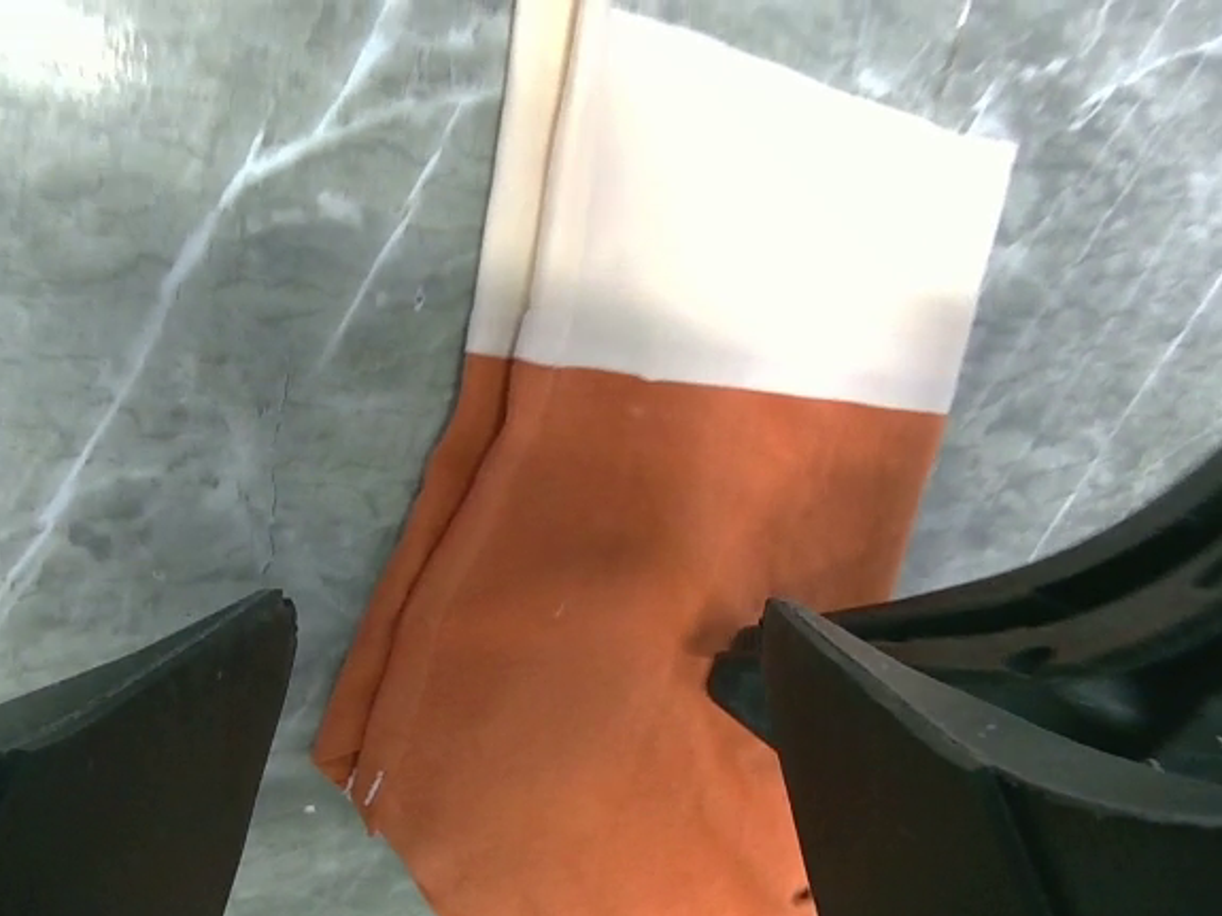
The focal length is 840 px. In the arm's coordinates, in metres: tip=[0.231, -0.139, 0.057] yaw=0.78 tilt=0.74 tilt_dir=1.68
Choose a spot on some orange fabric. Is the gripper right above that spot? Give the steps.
Orange fabric: pixel (576, 808)
Where the gripper would land: (429, 533)
Gap right in the picture: about 0.039 m
Gap up in the picture: about -0.087 m
Picture right, in the arm's axes = (cos(yaw), sin(yaw)) = (cos(0.78), sin(0.78)) = (0.711, 0.703)
Picture up, in the arm's axes = (-sin(yaw), cos(yaw)) = (-0.703, 0.711)
Move = gap right * picture right + gap up * picture up = 0.039 * (0.711, 0.703) + (-0.087) * (-0.703, 0.711) = (0.089, -0.034) m
Goal = tip + move = (0.231, -0.139) + (0.089, -0.034) = (0.320, -0.173) m
Distance to move = sqrt(0.089^2 + (-0.034)^2) = 0.095 m
Lined up (within 0.02 m)? 0.095 >= 0.02, so no
